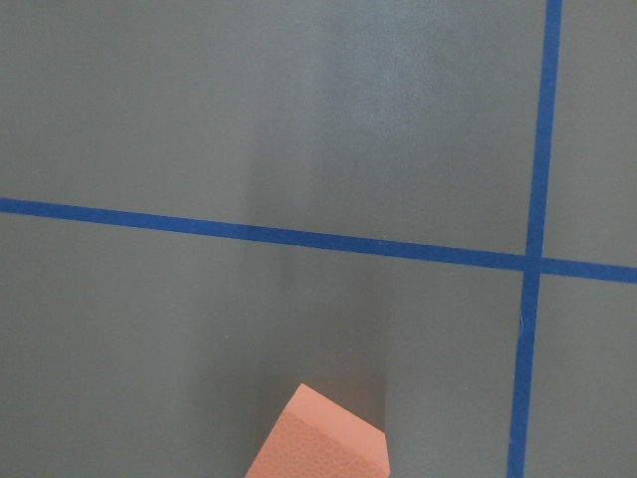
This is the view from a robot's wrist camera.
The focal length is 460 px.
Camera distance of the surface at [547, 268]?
11 inches from the camera.

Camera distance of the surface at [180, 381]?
12 inches from the camera.

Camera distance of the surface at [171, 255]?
13 inches from the camera.

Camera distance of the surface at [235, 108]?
13 inches from the camera.

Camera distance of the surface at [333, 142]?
12 inches from the camera.

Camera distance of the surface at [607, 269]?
11 inches from the camera.

